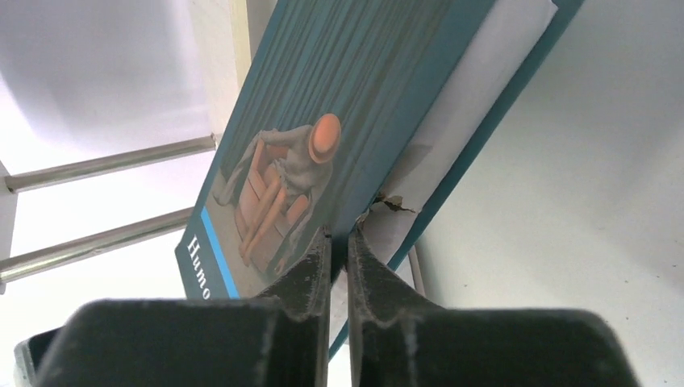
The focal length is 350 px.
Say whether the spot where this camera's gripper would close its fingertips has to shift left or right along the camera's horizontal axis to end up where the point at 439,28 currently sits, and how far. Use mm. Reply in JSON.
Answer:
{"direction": "right", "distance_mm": 31}

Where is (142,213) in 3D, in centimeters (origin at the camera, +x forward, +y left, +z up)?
(74.7, 43.8, -4.2)

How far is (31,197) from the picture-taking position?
613 mm

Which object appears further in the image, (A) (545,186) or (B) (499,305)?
(B) (499,305)

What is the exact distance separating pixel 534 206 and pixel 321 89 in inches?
4.65

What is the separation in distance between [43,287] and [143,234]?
0.495m

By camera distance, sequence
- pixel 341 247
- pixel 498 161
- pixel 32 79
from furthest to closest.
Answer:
pixel 32 79 → pixel 498 161 → pixel 341 247

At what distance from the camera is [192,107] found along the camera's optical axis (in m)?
0.675

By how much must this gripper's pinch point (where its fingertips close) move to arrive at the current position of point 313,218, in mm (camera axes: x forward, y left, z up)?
(3, 12, 6)

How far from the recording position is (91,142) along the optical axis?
61.4 cm

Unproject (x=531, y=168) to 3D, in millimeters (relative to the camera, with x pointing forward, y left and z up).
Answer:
(167, -90, 12)

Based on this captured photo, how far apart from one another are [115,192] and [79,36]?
29.3 centimetres

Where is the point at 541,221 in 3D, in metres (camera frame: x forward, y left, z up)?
(0.170, -0.097, -0.014)

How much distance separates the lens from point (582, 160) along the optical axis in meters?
0.145

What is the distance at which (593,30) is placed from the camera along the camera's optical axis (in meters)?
0.129

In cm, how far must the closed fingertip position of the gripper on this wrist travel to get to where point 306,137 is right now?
4.8

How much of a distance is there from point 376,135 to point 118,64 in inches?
24.34

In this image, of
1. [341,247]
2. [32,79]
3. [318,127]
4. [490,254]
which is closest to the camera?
[341,247]

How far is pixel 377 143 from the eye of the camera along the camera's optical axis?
0.127 meters

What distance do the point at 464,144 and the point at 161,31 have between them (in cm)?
62.3

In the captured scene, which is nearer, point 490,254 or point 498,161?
point 498,161

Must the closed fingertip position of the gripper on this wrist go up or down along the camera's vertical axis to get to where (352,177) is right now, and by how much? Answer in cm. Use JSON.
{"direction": "up", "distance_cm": 2.3}

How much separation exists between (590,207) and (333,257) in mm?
118

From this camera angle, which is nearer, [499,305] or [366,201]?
[366,201]

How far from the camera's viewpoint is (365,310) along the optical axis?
0.068 metres

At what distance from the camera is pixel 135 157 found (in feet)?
1.684

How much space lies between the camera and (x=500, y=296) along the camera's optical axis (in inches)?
8.14
